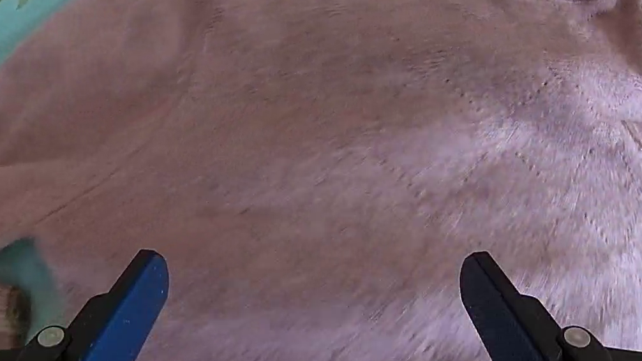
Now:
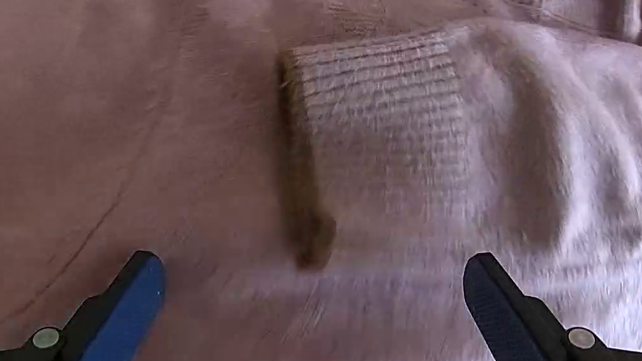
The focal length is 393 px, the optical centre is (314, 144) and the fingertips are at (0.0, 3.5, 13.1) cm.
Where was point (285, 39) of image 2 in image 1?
[280, 25]
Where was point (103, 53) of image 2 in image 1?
[145, 47]
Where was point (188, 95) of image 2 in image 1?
[209, 71]
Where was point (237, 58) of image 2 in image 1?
[245, 44]
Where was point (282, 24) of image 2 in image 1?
[278, 16]
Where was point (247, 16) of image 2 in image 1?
[252, 13]
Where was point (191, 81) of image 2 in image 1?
[211, 61]
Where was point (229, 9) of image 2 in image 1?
[239, 10]
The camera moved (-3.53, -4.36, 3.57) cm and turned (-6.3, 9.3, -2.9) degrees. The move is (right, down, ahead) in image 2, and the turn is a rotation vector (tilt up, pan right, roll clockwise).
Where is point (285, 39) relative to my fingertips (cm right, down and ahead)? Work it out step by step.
Match in image 1: (280, 25)
Lens distortion: small
Without the rotation = (280, 25) rotated by (6.3, -9.3, 2.9) degrees = (219, -32)
Parallax in y = -32 − 39 = -71 px
Pixels from centre = -32 − 144 = -176 px
Depth = (focal length × move down − pixels from centre × move ahead) / parallax = (393 × (-4.36) − (-176) × 3.57) / (-71) = (-1713.48 − (-628.32)) / (-71) = -1085.16 / (-71) = 15.3 cm
Right of the camera = (x − centre x) × depth / focal length = (285 − 314) × 15.3 / 393 = -1.1 cm
Down from the camera = (y − centre y) × depth / focal length = (39 − 144) × 15.3 / 393 = -4.1 cm
From the fingertips = (right, down, depth) − fingertips = (-1.1, -4.1, 15.3) − (0.0, 3.5, 13.1) = (-1.1, -7.6, 2.2) cm
Between the fingers? no
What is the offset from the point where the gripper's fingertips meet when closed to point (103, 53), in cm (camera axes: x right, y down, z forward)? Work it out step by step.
Match in image 1: (145, 47)
Lens distortion: significant, but it mostly cancels in the depth
Without the rotation = (145, 47) rotated by (6.3, -9.3, 2.9) degrees = (62, -23)
Parallax in y = -23 − 53 = -76 px
Pixels from centre = -23 − 144 = -167 px
Depth = (focal length × move down − pixels from centre × move ahead) / parallax = (393 × (-4.36) − (-167) × 3.57) / (-76) = (-1713.48 − (-596.19)) / (-76) = -1117.29 / (-76) = 14.7 cm
Right of the camera ≈ -9.0 cm
Down from the camera ≈ -3.9 cm
From the fingertips = (right, down, depth) − fingertips = (-9.0, -3.9, 14.7) − (0.0, 3.5, 13.1) = (-9.0, -7.4, 1.6) cm
Between the fingers? no
